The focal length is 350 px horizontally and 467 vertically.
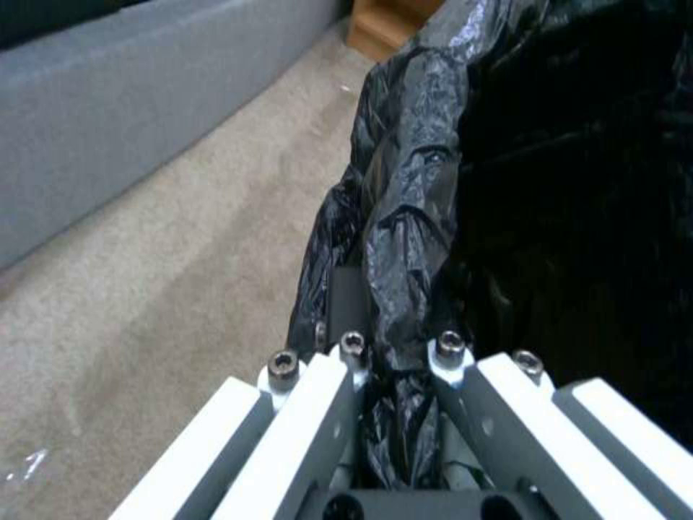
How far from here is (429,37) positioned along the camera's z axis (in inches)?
6.16

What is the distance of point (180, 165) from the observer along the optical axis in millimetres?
607

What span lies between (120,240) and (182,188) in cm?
12.2

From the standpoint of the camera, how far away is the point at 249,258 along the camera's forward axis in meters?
0.548

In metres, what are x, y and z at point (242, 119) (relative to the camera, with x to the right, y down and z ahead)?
(-0.212, -0.213, 0.721)

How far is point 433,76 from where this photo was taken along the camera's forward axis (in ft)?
0.482

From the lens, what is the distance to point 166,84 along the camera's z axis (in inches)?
20.66

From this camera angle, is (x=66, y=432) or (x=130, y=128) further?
(x=130, y=128)

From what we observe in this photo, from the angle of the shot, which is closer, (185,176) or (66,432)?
(66,432)

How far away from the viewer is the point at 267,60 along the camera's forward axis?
754 mm

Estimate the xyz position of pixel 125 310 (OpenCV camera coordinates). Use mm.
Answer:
(-281, 50, 447)

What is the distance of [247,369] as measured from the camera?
455mm

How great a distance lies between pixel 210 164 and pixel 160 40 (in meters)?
0.176

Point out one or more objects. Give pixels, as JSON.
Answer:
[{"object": "black bag", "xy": [404, 216]}]

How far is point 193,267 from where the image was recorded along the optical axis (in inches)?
20.07

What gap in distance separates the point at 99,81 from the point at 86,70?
19mm

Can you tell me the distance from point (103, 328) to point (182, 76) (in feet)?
1.009

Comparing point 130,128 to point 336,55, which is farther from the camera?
point 336,55
